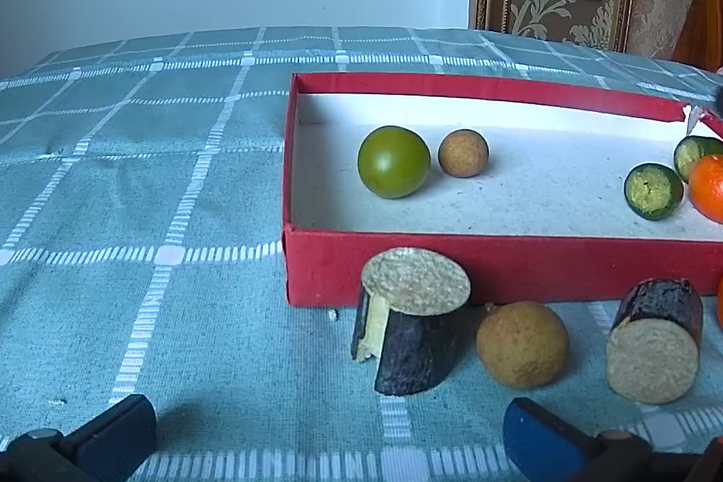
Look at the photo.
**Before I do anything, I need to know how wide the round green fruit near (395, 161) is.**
34 mm

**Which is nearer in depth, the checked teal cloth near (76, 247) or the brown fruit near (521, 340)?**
The brown fruit

